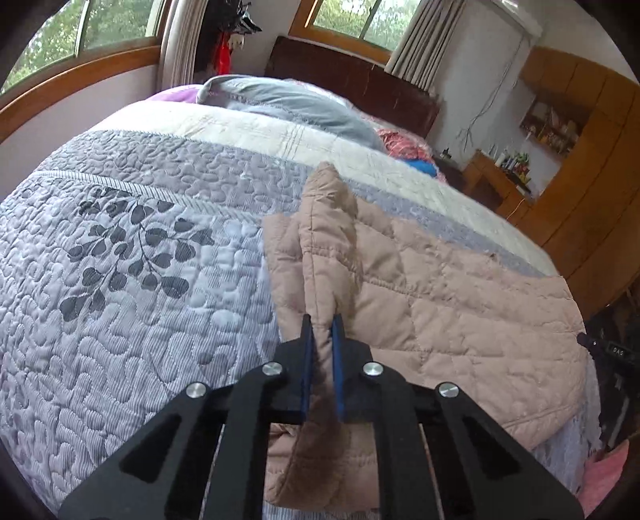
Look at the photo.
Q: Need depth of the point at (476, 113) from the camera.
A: 1.99 meters
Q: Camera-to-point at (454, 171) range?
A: 2.29 meters
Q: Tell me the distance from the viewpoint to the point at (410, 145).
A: 1.36 meters
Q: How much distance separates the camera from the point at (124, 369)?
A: 0.12 meters
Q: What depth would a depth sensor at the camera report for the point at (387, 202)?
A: 0.36 meters
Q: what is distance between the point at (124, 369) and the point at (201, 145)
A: 0.32 meters
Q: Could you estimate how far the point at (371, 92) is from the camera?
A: 1.96 meters
